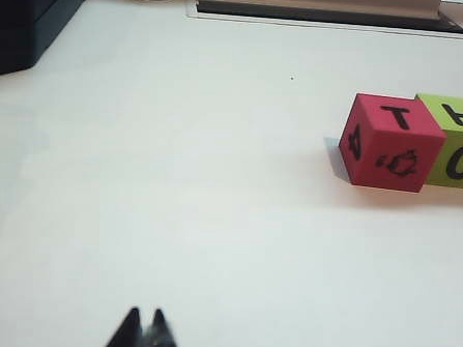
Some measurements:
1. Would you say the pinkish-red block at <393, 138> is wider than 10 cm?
No
